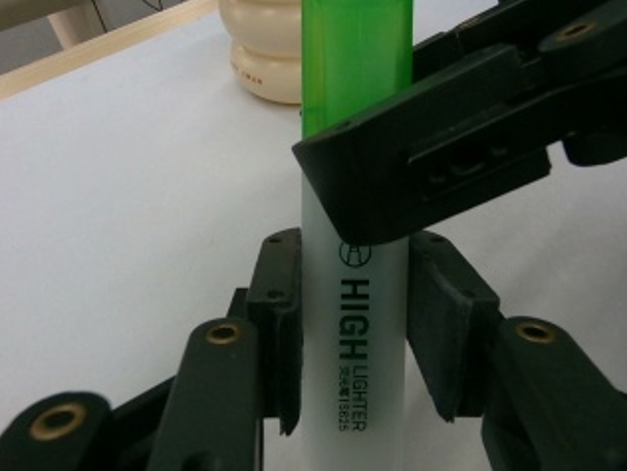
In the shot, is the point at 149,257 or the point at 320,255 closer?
the point at 320,255

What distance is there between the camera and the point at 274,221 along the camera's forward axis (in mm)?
229

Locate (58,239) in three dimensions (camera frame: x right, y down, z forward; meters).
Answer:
(-0.136, 0.002, 0.230)

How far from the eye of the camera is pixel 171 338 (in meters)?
0.188

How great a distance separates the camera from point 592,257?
0.659ft

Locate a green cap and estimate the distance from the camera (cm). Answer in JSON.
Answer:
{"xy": [356, 56], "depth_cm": 7.7}

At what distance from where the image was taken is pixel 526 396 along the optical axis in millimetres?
57

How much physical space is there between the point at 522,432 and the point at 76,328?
191 mm

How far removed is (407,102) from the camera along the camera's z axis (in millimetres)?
61

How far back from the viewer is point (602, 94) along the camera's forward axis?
68 mm

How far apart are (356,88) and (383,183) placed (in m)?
0.023

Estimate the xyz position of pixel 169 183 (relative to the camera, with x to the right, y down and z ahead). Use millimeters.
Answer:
(-85, -30, 254)

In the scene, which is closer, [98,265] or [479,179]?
[479,179]

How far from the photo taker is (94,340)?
0.190 m

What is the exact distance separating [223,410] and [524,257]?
188mm

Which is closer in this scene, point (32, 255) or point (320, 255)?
point (320, 255)

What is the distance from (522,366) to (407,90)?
0.144 feet

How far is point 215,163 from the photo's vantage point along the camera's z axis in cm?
26.3
